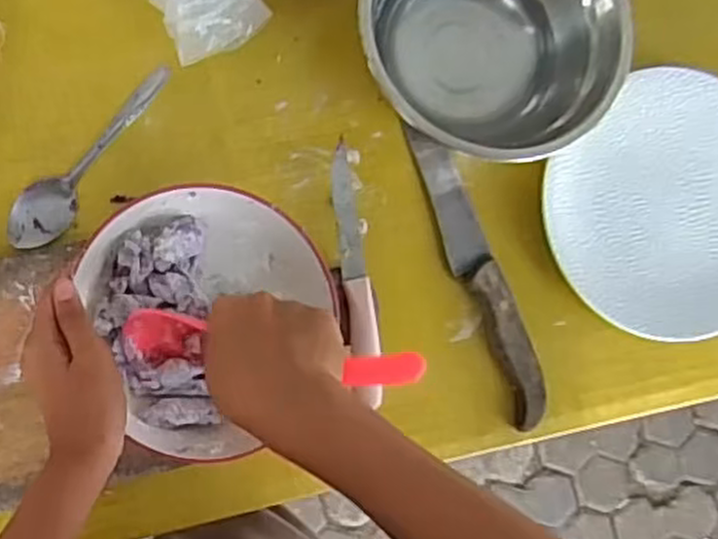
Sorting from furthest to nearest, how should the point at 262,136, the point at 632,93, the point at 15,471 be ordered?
the point at 632,93
the point at 262,136
the point at 15,471

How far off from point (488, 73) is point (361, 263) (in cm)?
18.4

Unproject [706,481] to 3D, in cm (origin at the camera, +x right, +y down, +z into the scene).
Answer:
(62.3, 40.4, 165.7)

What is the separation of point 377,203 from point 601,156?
17.3cm

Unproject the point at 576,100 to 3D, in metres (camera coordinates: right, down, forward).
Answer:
(0.148, -0.121, 0.632)

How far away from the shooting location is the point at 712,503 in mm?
1657

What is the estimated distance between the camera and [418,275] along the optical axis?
613 mm

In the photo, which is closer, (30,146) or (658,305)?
(30,146)

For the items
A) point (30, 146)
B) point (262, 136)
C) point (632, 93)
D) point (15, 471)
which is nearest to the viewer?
point (15, 471)

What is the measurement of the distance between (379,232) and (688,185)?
247mm

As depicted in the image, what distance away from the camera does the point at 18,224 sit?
19.70 inches

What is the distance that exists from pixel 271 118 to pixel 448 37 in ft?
0.489

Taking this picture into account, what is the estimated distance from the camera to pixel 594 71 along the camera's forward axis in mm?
630

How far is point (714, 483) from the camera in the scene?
166.1 centimetres

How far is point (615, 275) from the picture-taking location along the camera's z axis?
26.20 inches

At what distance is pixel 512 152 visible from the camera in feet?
1.989

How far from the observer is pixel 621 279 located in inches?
26.27

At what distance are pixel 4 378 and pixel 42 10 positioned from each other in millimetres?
279

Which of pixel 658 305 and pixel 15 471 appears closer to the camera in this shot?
pixel 15 471

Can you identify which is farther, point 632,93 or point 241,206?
point 632,93

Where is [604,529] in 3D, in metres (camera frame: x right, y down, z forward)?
(0.428, 0.484, 1.571)

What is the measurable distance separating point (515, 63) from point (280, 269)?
0.253 meters

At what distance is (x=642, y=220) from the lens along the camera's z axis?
0.676 metres
